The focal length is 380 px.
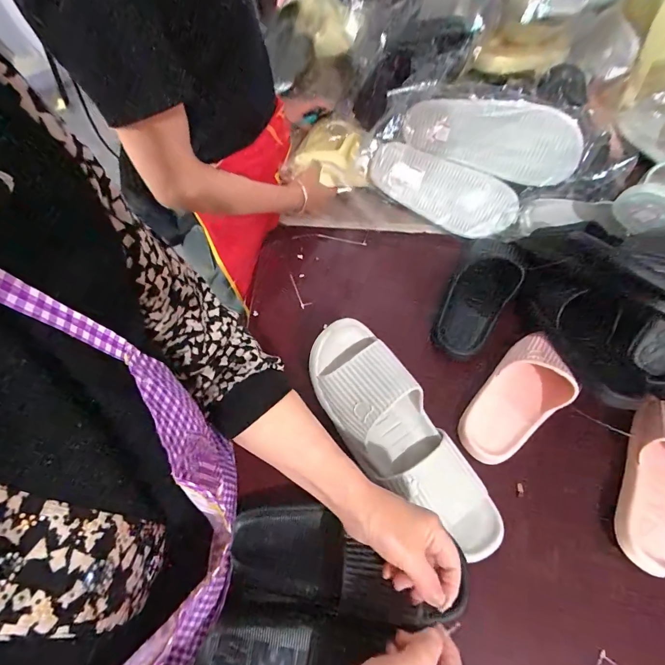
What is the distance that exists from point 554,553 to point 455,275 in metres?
0.425

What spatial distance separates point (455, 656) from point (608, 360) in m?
0.463

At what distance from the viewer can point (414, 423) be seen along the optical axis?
1.673 feet

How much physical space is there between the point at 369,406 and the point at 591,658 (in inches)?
14.85

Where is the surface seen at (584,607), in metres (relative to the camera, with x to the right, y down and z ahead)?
(0.302, 0.330, 0.455)

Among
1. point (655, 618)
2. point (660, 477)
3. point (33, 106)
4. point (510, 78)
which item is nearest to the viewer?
point (33, 106)

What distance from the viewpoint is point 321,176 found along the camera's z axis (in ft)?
2.354

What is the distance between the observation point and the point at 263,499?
0.477 metres

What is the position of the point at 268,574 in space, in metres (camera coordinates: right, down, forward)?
(-0.074, 0.280, 0.440)

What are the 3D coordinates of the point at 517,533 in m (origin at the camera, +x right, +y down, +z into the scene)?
(0.242, 0.263, 0.497)

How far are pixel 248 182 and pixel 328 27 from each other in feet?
2.184

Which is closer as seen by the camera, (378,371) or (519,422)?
(378,371)

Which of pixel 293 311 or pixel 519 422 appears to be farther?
pixel 293 311

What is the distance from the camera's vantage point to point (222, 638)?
1.355 ft

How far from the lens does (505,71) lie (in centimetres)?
73.5

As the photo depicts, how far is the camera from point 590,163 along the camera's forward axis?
2.300 ft

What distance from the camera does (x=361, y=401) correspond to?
0.468 m

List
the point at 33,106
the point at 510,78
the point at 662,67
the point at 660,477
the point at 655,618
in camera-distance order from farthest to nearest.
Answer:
the point at 662,67 > the point at 510,78 > the point at 660,477 > the point at 655,618 > the point at 33,106

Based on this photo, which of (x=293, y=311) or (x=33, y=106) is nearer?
(x=33, y=106)

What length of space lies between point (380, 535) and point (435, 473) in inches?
5.84

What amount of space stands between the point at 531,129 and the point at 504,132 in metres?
0.042

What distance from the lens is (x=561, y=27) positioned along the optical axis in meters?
0.734

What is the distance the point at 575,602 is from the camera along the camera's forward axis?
0.459 m
